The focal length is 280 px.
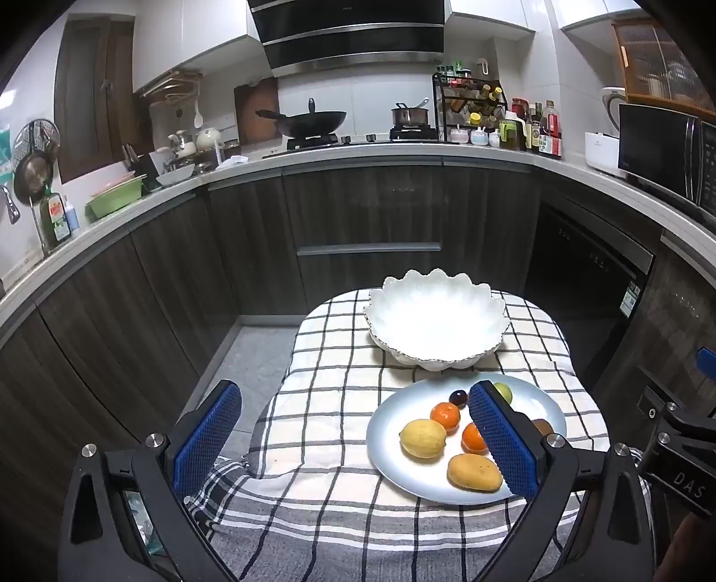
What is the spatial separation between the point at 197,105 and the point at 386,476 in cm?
190.1

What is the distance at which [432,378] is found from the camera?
0.436 metres

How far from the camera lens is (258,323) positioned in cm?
139.5

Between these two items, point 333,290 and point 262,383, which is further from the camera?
point 333,290

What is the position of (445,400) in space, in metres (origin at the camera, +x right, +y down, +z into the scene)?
(0.149, 0.157, 0.415)

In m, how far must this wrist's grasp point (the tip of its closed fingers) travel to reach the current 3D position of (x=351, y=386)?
0.353

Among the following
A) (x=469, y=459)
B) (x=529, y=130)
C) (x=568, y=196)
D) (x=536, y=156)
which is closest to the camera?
(x=469, y=459)

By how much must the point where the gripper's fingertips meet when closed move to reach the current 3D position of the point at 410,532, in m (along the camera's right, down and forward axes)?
(0.068, 0.247, 0.119)

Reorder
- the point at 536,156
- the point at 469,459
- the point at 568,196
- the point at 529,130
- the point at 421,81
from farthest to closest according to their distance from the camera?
the point at 421,81
the point at 529,130
the point at 536,156
the point at 568,196
the point at 469,459

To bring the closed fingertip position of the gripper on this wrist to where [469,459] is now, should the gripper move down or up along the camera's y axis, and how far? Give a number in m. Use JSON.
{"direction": "down", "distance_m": 0.165}

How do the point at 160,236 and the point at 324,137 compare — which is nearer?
the point at 160,236

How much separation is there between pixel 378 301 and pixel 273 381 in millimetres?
749

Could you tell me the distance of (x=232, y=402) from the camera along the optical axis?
97 mm

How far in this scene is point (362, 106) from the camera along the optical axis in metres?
1.214

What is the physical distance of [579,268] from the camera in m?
0.648

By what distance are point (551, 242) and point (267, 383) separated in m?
1.276

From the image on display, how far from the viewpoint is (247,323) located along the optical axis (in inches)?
55.25

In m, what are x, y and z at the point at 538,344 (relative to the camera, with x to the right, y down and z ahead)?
(0.391, 0.084, 0.489)

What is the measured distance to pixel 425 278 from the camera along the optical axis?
63.5 centimetres

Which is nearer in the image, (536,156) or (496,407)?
(496,407)

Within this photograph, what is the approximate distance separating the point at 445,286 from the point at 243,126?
1.485 m

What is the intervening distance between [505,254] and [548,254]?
0.214 meters

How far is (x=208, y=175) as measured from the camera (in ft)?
3.075

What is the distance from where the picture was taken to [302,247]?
112.4cm

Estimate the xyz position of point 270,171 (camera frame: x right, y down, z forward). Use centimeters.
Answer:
(-32.5, -51.2, 93.6)

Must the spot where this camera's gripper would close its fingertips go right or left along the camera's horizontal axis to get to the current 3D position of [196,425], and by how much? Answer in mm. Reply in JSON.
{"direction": "left", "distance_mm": 52}

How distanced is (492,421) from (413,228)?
101.8 cm
